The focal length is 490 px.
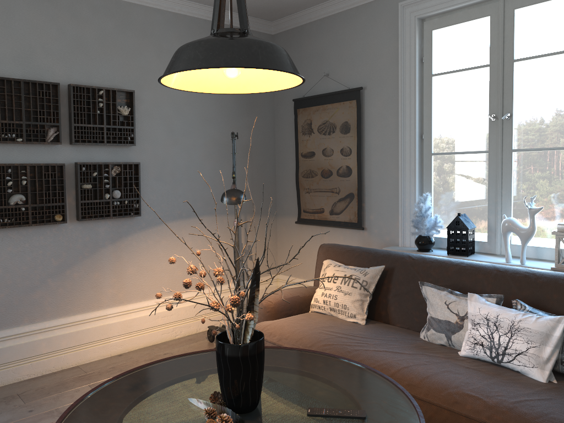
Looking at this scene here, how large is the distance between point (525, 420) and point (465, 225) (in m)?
1.53

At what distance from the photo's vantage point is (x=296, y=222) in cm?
449

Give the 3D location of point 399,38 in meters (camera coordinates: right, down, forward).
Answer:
(0.86, -1.24, 3.56)

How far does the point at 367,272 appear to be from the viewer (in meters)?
3.03

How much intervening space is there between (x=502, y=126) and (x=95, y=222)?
2882 millimetres

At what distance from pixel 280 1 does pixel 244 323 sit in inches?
121

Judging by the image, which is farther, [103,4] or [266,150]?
[266,150]

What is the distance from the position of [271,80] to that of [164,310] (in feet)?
8.61

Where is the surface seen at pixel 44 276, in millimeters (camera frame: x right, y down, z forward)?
(-1632, 471, 3361)

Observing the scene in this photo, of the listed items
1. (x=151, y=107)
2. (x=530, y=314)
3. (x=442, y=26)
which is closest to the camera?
(x=530, y=314)

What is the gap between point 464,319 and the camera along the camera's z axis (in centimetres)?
243

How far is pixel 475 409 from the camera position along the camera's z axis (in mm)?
1952

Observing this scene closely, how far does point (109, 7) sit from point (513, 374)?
3.48 metres

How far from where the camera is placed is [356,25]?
3.90 m

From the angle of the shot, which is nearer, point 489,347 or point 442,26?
point 489,347

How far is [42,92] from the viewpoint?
10.7 feet

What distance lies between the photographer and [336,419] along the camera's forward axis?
170 centimetres

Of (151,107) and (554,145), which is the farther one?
(151,107)

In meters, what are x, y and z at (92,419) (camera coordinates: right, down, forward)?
(-0.67, 0.75, 1.73)

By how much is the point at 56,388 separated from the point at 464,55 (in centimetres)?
345

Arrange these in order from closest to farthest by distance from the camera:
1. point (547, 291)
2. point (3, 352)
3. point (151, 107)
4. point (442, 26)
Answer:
1. point (547, 291)
2. point (3, 352)
3. point (442, 26)
4. point (151, 107)

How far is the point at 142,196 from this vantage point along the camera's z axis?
3815 millimetres

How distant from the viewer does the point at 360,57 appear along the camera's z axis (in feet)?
12.7
